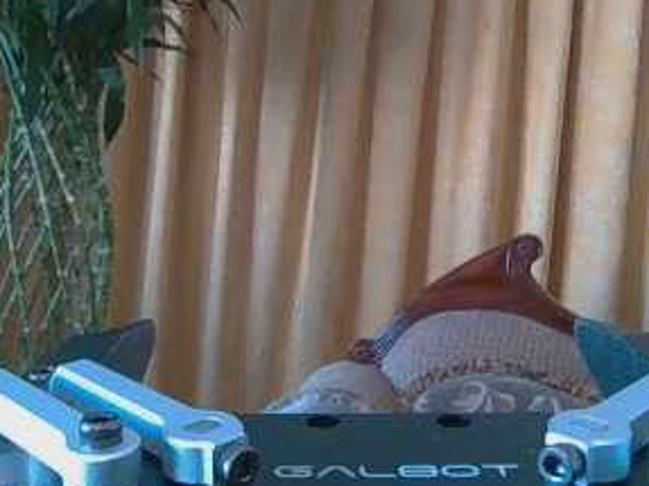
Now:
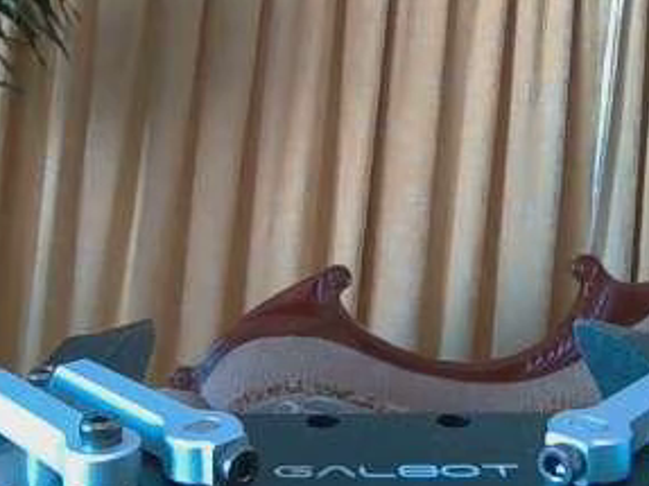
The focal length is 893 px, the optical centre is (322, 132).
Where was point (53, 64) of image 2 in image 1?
[225, 27]
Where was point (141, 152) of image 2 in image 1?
[316, 116]
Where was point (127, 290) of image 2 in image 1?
[306, 259]
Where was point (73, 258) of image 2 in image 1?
[251, 225]
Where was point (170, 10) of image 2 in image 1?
out of view
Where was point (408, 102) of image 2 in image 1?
[602, 56]
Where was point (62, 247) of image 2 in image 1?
[240, 214]
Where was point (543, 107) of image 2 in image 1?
out of view
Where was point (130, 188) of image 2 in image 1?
[306, 154]
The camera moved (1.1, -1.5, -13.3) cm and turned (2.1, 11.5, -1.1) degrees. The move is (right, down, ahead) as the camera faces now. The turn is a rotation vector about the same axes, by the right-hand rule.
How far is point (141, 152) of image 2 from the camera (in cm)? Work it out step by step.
Same point in image 1: (316, 116)
Lens distortion: small
Without the rotation = (316, 116) rotated by (-2.1, -11.5, 1.1) degrees = (134, 147)
Parallax in x = 134 - 141 = -7 px, too small to triangulate
Depth by eye ~ 258.9 cm
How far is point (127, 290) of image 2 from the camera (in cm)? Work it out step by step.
Same point in image 1: (306, 259)
Lens distortion: small
Without the rotation = (306, 259) rotated by (-2.1, -11.5, 1.1) degrees = (120, 294)
Parallax in x = 120 - 127 = -7 px, too small to triangulate
Depth by eye ~ 258.3 cm
